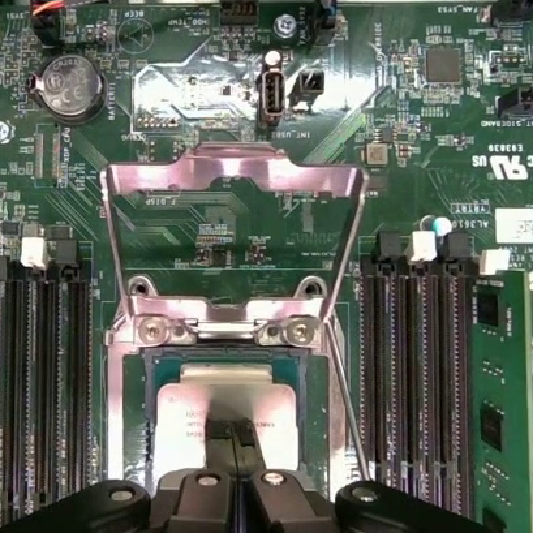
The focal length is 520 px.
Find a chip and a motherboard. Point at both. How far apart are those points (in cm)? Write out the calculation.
Chip: pixel (441, 60), depth ≈ 17.0 cm
Motherboard: pixel (403, 164), depth ≈ 16.8 cm
Gap across the image ≈ 3.7 cm
Depth gap = 17.0 - 16.8 = 0.2 cm
Total distance = √(gap across the image² + depth gap²) = √(3.7² + 0.2²) = 3.7 cm
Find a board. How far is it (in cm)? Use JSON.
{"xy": [417, 73], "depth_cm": 17.0}
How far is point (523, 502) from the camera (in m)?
0.133
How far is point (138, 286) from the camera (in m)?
0.169
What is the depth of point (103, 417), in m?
0.165
